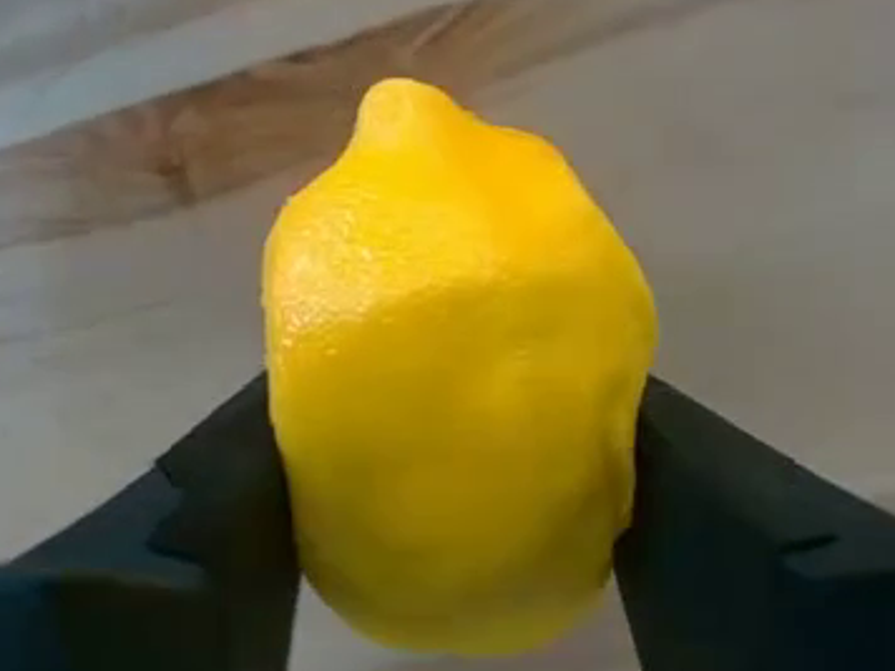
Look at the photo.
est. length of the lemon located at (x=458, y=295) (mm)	60
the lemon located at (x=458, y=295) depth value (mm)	79
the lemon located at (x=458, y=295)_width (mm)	40
